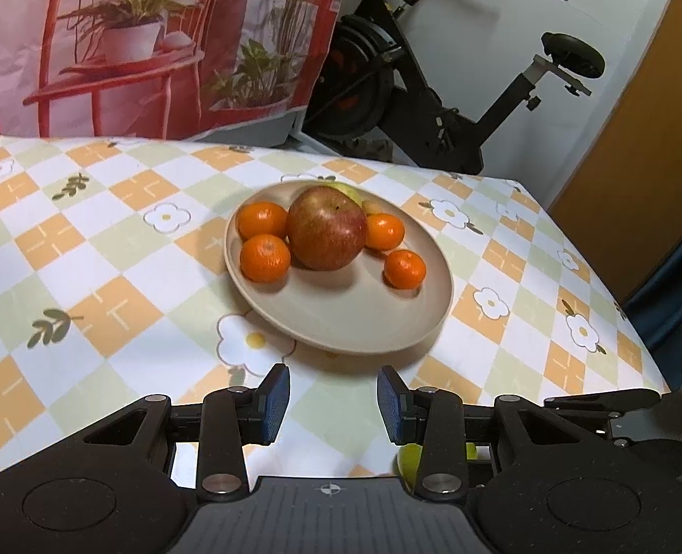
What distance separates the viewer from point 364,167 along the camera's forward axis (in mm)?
478

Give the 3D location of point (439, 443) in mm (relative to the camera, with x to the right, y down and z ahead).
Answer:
(22, 36, 74)

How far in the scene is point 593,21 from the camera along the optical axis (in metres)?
0.85

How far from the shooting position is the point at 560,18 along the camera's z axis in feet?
3.03

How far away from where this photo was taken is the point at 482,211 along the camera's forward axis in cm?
48.9

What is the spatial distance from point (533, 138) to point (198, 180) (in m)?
1.32

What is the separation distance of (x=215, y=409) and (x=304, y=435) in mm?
143

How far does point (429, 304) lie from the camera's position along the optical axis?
1.027 feet

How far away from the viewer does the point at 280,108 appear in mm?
1151

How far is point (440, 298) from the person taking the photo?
311 mm

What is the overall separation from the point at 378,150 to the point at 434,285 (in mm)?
1253

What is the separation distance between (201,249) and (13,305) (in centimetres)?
16.7

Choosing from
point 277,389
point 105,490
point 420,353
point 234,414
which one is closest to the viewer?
point 105,490

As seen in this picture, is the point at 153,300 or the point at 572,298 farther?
the point at 572,298

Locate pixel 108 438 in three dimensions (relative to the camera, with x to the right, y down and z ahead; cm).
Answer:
(-5.8, 4.0, 7.4)

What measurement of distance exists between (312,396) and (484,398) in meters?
0.14

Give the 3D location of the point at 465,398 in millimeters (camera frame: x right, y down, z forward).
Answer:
(98, 95, 270)

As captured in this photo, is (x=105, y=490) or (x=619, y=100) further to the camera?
(x=619, y=100)

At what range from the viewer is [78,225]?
270mm

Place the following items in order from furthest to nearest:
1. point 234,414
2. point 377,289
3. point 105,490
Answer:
point 377,289
point 234,414
point 105,490

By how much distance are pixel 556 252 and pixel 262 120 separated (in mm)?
982

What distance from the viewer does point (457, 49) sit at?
121.1cm
